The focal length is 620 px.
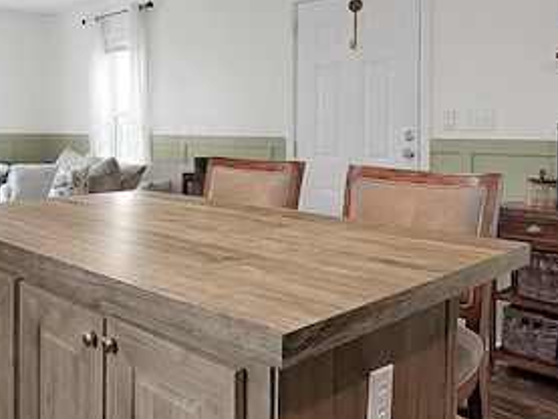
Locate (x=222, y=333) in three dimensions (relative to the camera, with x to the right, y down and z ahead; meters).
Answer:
(-0.09, 0.18, 0.92)

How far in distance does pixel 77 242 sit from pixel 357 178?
3.51 ft

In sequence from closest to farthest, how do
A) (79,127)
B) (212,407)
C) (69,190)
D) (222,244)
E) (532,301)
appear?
(212,407) < (222,244) < (532,301) < (69,190) < (79,127)

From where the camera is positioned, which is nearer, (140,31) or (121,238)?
(121,238)

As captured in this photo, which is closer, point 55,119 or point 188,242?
point 188,242

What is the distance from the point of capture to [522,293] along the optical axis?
316cm

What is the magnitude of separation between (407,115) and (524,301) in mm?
1257

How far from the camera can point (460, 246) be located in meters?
1.47

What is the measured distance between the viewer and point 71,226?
167 centimetres

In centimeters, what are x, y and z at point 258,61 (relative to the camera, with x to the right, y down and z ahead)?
(-16, -111, 457)

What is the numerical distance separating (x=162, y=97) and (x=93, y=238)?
4.02 metres

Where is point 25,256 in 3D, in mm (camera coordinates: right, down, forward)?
(-572, 106, 1355)

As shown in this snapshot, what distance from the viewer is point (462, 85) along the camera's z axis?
11.8 ft

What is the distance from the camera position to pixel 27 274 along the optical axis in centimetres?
139

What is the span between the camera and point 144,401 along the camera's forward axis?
1.12 m

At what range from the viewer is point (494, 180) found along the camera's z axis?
6.20ft

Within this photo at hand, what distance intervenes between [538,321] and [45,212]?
234 centimetres

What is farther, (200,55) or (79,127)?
(79,127)

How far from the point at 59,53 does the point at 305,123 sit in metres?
3.50

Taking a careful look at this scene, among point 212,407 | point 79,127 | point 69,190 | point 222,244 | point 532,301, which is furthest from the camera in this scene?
point 79,127

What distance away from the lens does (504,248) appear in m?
1.45

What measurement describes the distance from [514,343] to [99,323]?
252cm

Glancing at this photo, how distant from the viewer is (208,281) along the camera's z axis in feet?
3.67
